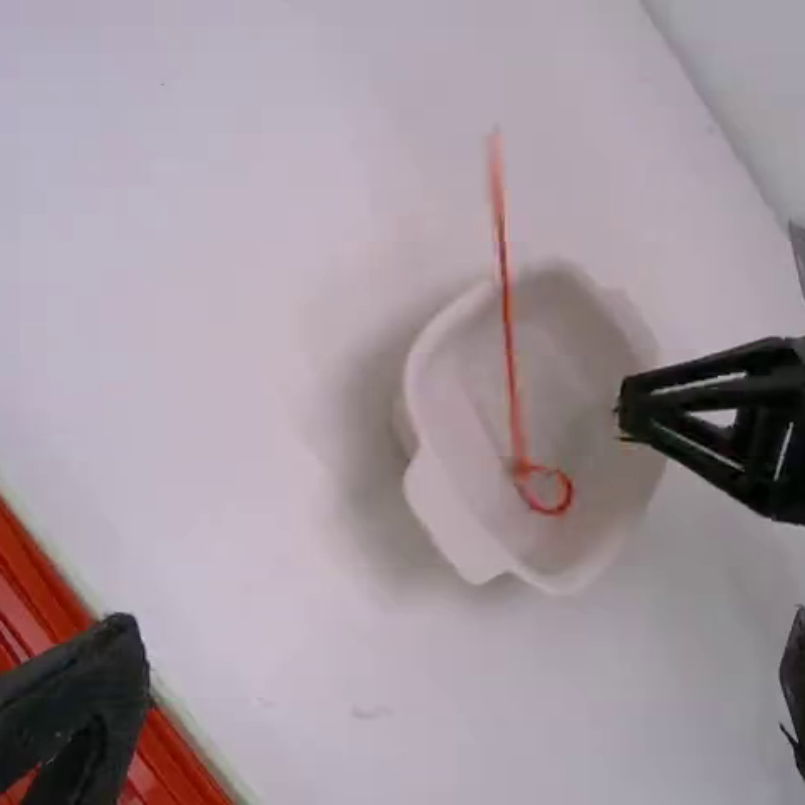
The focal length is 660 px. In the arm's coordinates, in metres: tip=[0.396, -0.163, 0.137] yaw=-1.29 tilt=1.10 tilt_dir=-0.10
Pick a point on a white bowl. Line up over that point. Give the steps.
White bowl: at (425, 487)
Where the gripper would land: (172, 719)
Offset right in the picture: about 0.073 m
Offset up in the picture: about 0.088 m
Picture right, in the arm's axes = (cos(yaw), sin(yaw)) = (cos(-1.29), sin(-1.29)) = (0.277, -0.961)
Picture up, in the arm's axes = (-sin(yaw), cos(yaw)) = (0.961, 0.277)
Move = offset right * picture right + offset up * picture up = 0.073 * (0.277, -0.961) + 0.088 * (0.961, 0.277) = (0.105, -0.046) m
New position = tip + move = (0.396, -0.163) + (0.105, -0.046) = (0.501, -0.209) m
Length of the move = sqrt(0.105^2 + (-0.046)^2) = 0.115 m
Lined up to begin with (within 0.02 m)? 0.115 >= 0.02, so no
